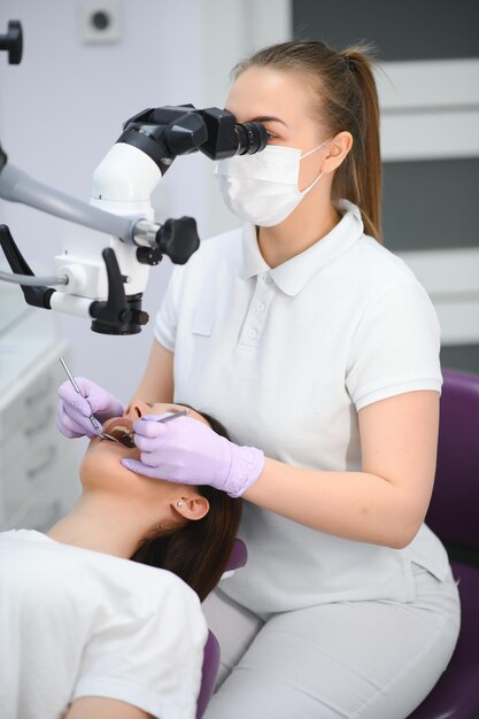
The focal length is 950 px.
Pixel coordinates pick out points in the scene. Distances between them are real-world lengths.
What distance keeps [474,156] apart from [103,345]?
4.10ft

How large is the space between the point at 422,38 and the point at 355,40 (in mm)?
196

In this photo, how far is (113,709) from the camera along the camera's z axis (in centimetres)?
111

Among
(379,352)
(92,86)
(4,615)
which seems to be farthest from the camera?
(92,86)

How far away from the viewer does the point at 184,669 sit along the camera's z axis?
1.17m

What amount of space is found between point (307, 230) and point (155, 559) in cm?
57

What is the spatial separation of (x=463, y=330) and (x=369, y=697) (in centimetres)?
177

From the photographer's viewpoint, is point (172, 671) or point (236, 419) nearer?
point (172, 671)

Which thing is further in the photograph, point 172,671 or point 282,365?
point 282,365

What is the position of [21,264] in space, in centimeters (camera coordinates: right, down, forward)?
(-26, -11, 114)

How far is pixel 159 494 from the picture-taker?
1.39m

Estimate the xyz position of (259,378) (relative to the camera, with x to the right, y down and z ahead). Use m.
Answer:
(0.03, 0.03, 1.50)

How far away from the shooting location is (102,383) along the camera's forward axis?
9.36ft

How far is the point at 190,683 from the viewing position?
116 centimetres

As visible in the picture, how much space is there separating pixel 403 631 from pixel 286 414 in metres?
0.37

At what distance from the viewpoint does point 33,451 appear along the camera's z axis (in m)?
2.18

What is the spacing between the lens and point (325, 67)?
1.47m

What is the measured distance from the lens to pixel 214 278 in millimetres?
1647

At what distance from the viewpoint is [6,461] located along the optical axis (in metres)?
2.02

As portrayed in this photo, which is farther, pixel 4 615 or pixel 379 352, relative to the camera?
pixel 379 352

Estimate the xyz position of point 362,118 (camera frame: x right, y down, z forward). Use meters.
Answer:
(0.20, -0.39, 1.56)

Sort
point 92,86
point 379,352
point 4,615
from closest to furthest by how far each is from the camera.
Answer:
point 4,615, point 379,352, point 92,86

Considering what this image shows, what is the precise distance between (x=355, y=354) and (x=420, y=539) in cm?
36
